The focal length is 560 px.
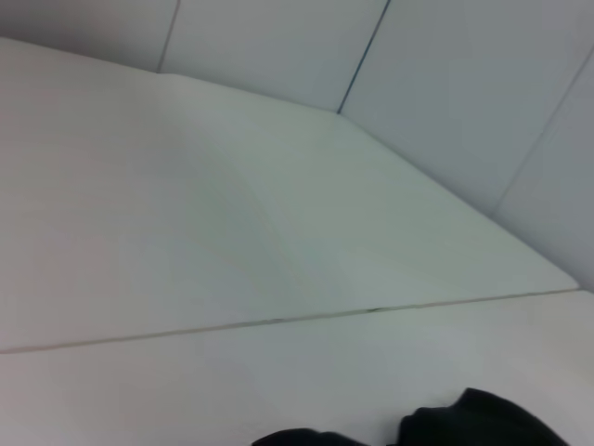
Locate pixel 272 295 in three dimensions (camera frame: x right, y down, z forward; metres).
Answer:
(-0.015, 0.055, 0.449)

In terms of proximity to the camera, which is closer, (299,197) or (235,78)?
(299,197)

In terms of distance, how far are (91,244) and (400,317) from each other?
267 mm

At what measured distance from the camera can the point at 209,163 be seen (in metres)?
0.640

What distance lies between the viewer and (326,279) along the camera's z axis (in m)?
0.510

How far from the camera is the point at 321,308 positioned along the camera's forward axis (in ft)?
1.512

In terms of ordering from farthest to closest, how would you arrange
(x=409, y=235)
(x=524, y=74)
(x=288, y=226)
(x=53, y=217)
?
(x=524, y=74) > (x=409, y=235) > (x=288, y=226) > (x=53, y=217)

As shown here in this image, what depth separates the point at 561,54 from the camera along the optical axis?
848 mm

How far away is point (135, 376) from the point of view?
317mm

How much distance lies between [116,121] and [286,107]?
0.435 meters

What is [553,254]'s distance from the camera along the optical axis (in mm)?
859

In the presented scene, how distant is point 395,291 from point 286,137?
1.238 ft

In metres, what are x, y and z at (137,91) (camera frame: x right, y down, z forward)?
(-0.205, -0.180, 0.761)

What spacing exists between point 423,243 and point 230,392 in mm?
415

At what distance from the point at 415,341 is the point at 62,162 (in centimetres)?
34.4

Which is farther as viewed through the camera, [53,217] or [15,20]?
[15,20]

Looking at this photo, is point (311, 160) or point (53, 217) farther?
point (311, 160)

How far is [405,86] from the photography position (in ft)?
3.407

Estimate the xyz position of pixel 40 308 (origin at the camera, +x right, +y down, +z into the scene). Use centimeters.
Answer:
(-14.7, 4.8, 33.6)

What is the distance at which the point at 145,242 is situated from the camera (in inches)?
17.43

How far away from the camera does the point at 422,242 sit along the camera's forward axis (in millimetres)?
696

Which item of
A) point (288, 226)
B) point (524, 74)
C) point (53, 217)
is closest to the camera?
point (53, 217)

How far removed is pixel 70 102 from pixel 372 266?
37.7cm
